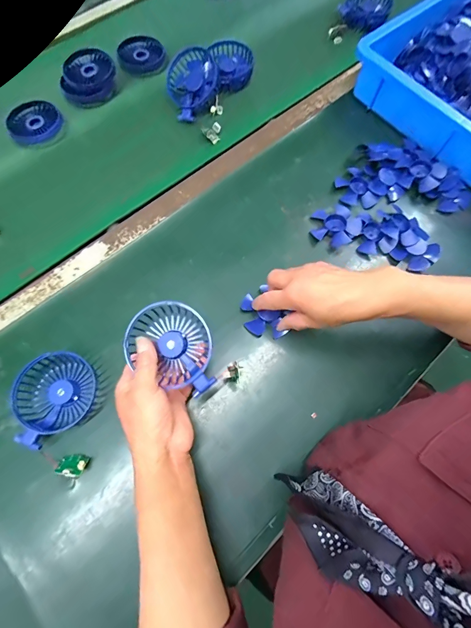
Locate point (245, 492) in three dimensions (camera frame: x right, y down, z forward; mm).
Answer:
(11, 199, 351)

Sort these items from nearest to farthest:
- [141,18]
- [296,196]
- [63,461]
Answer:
[63,461] → [296,196] → [141,18]

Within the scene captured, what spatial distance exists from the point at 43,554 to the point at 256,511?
22.3 centimetres

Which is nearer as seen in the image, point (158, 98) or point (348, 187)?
point (348, 187)

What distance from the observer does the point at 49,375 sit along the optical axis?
37.5cm

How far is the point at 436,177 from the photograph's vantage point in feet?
1.57

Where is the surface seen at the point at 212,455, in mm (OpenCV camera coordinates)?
(-27, 163, 362)

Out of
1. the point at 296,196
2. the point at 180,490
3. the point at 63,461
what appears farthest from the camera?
the point at 296,196

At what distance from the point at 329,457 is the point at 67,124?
62.9 centimetres

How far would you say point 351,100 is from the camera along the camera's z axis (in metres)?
0.56

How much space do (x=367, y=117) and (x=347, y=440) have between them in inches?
21.38

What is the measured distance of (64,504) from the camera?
1.108ft

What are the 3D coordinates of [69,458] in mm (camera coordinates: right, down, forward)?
(-184, 161, 349)

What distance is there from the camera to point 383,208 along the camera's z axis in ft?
1.59

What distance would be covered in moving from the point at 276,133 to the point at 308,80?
30.0 cm

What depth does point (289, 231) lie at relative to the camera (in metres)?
0.46

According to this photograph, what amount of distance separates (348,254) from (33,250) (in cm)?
45.7

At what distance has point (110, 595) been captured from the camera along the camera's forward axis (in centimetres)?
32.2

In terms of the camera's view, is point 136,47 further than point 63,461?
Yes

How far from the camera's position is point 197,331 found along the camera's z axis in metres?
0.36

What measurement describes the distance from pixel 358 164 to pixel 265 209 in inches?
7.59

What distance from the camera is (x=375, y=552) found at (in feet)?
0.68

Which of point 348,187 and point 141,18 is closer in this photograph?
point 348,187
